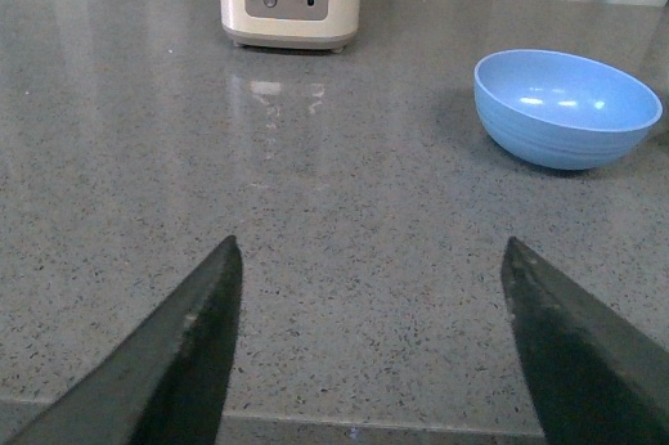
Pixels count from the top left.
1. Report fingertip-to-blue bowl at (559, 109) range. Use cm. Tell me briefly.
About 39.1 centimeters.
